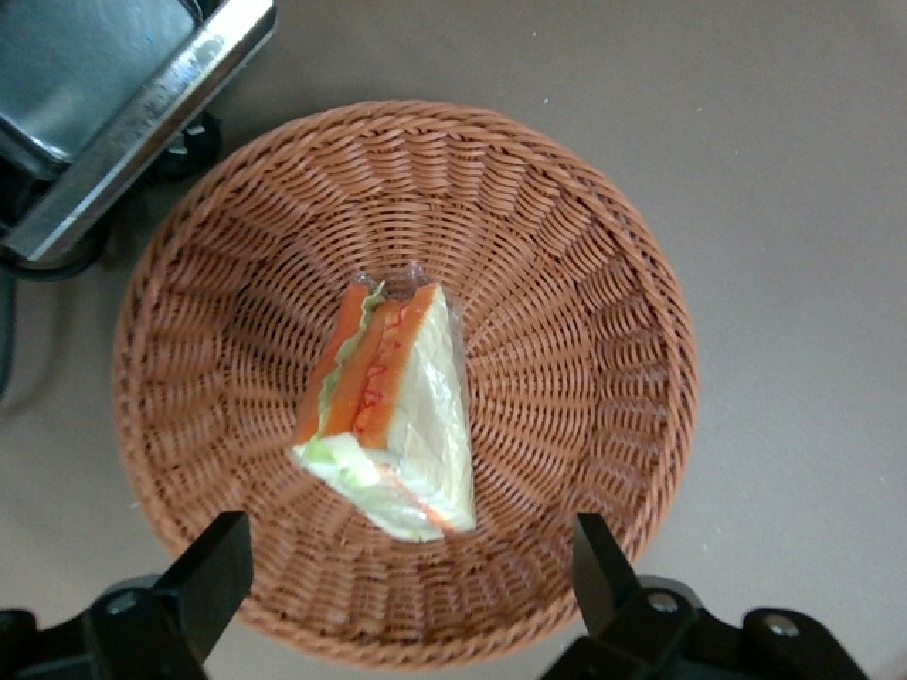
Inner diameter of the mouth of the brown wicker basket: 273 mm
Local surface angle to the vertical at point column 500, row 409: 88 deg
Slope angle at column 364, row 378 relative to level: 66 deg
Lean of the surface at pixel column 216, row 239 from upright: 28 deg
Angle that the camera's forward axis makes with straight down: 8 deg
